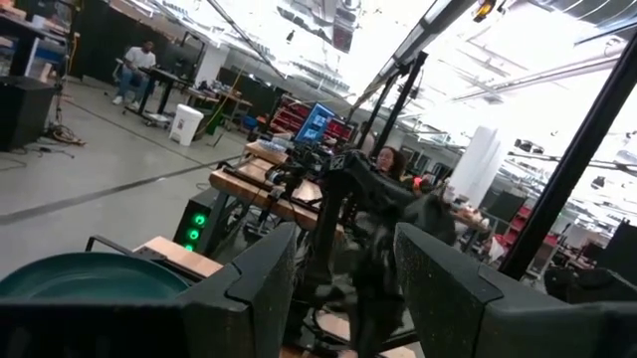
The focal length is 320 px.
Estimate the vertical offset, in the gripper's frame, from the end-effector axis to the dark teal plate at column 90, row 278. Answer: Down by 0.185 meters.
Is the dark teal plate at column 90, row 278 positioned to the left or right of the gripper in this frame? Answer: Left.
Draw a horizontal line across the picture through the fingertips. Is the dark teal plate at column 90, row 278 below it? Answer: Yes.
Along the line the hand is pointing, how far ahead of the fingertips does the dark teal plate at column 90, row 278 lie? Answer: 0.221 meters.
